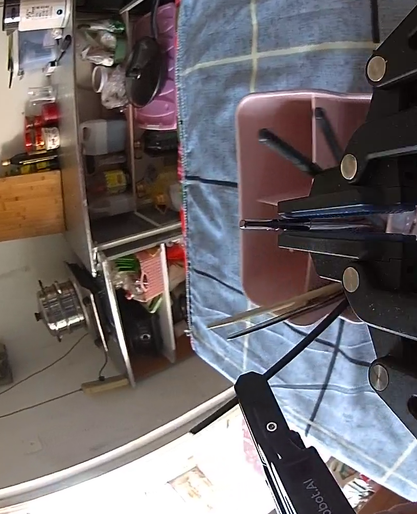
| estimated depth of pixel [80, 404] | 51.9 inches |
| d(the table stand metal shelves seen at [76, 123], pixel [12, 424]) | 53.9 inches |
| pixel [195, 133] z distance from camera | 17.3 inches |
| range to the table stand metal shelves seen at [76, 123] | 36.5 inches |
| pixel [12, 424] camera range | 44.3 inches |
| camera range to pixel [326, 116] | 6.5 inches |
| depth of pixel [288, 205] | 4.3 inches |
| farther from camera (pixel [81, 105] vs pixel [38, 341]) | Pixel [38, 341] |
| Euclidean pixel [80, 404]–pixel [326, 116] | 61.6 inches |
